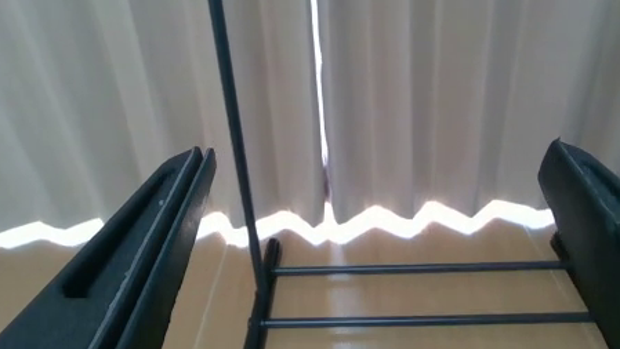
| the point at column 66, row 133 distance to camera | 1.187 metres |
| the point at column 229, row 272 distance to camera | 1.152 metres |
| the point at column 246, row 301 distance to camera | 1.063 metres |
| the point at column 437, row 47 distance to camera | 1.008 metres |
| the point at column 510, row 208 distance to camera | 1.216 metres |
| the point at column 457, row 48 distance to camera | 0.997 metres |
